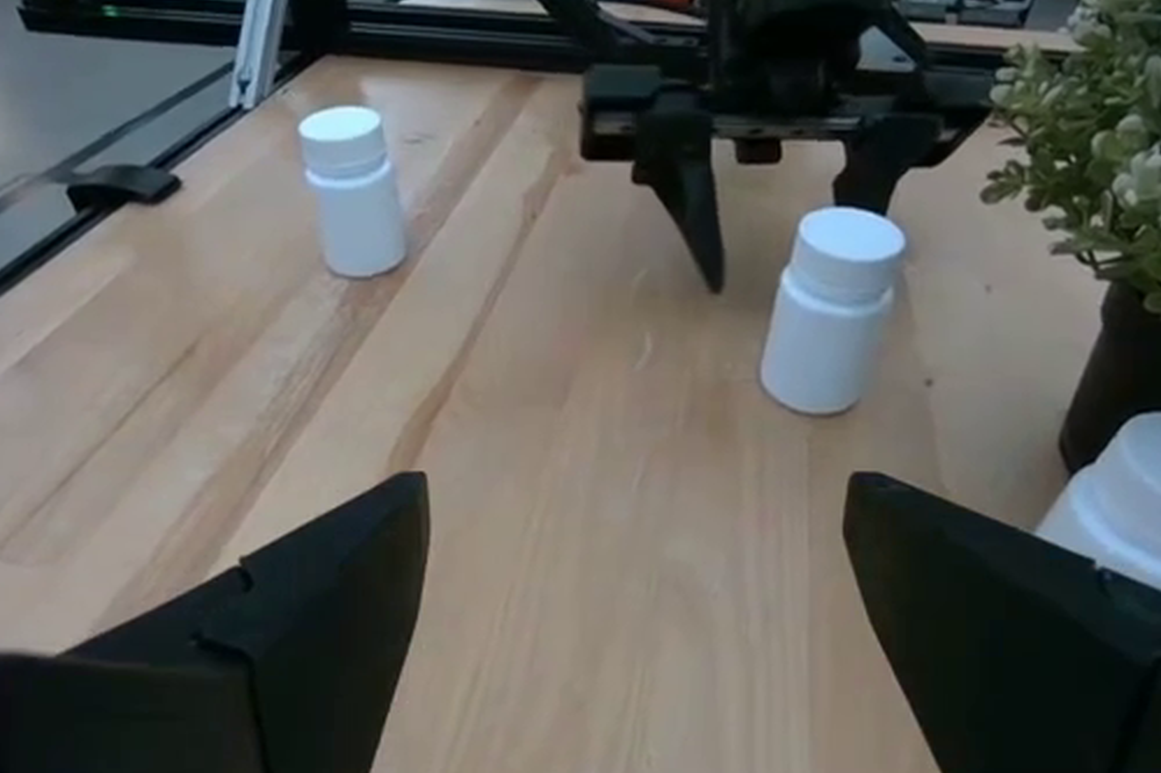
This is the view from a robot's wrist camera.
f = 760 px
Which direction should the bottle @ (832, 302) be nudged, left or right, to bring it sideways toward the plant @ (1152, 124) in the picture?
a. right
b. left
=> a
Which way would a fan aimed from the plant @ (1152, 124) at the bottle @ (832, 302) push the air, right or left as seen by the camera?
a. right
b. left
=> b
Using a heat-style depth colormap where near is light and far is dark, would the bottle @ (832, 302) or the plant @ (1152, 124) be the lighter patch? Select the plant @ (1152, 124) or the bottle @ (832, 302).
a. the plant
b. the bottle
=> a
